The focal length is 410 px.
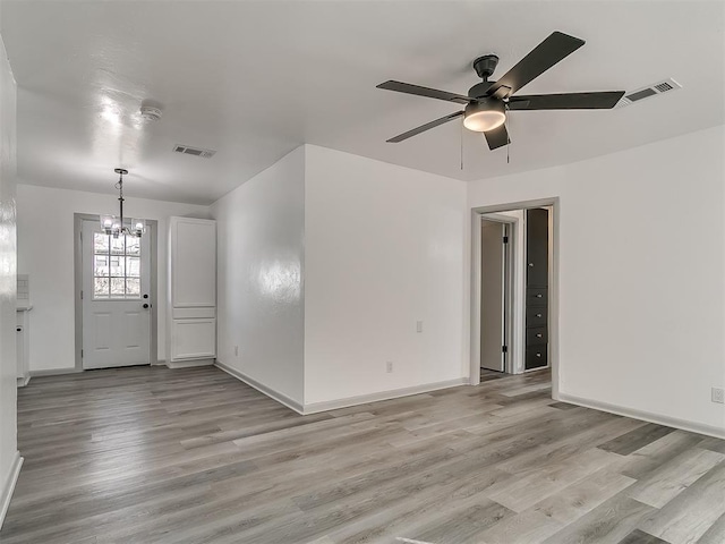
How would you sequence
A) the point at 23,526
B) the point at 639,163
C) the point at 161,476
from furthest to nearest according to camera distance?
the point at 639,163 > the point at 161,476 > the point at 23,526

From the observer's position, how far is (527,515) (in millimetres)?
2234

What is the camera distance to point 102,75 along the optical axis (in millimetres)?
2631

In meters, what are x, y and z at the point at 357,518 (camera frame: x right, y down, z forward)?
(-0.03, 1.32, 2.21)

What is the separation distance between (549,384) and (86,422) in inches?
200

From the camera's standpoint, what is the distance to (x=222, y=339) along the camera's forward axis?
20.2ft

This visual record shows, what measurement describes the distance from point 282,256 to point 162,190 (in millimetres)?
2684

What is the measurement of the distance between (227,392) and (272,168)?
8.63ft

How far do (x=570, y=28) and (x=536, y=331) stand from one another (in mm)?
4931

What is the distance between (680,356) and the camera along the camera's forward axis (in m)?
3.62

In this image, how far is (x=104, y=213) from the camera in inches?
241

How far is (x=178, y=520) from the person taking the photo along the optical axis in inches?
85.4

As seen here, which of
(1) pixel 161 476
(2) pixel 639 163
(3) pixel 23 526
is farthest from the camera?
(2) pixel 639 163

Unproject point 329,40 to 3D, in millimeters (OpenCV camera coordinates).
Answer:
(-183, -1270, 2266)

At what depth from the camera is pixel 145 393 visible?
15.5ft

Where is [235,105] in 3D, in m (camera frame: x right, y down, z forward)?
(-0.96, -1.25, 3.11)

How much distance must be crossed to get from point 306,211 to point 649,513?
3325mm

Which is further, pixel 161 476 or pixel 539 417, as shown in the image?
pixel 539 417

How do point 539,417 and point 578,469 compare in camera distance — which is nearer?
point 578,469

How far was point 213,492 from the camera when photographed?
97.2 inches

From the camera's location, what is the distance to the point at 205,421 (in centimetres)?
377

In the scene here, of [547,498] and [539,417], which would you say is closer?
[547,498]

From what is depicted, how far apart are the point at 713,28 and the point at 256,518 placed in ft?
11.4
